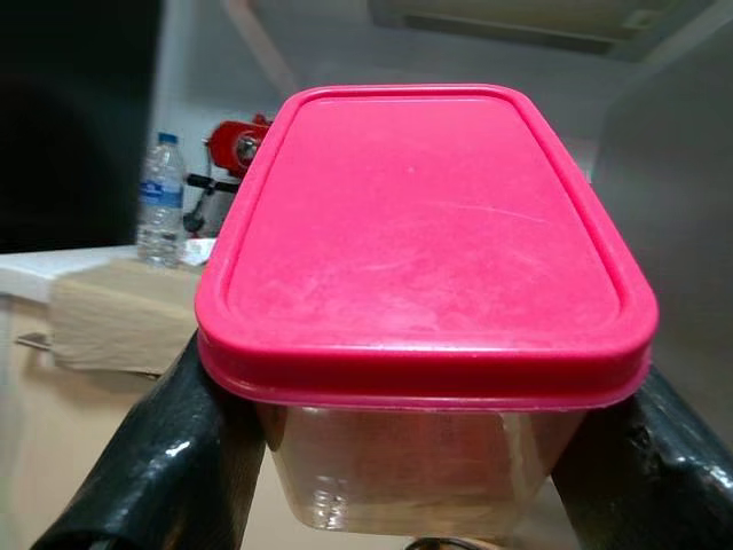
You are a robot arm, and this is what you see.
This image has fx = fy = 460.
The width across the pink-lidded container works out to 6 centimetres.
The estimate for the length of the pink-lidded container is 10 centimetres.
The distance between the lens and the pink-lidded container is 6 centimetres.
